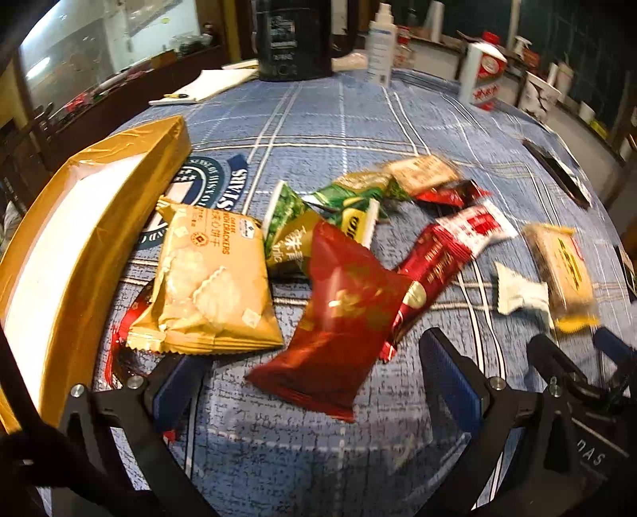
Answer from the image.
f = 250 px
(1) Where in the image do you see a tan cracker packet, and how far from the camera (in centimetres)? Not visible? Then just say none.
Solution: (211, 286), 9.4 cm
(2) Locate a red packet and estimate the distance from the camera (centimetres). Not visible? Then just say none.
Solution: (339, 318), 8.5 cm
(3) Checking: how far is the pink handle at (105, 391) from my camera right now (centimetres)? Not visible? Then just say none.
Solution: none
